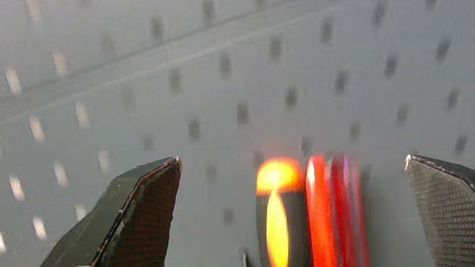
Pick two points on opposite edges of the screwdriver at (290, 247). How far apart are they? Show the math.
Physical size ≈ 2.3 cm
Edges: (259, 250), (310, 246)
Size in pixels = sqrt((310 - 259)^2 + (250 - 246)^2) = 51 px
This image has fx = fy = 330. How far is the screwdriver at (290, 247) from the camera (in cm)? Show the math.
Depth = focal length * physical size / size in pixels = 330 * 2.3 / 51 = 14.9 cm
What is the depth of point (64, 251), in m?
0.061
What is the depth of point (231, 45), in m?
0.165
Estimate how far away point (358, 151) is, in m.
0.178
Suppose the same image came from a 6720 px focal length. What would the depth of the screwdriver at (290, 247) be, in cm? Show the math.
Depth = focal length * physical size / size in pixels = 6720 * 2.3 / 51 = 303.1 cm
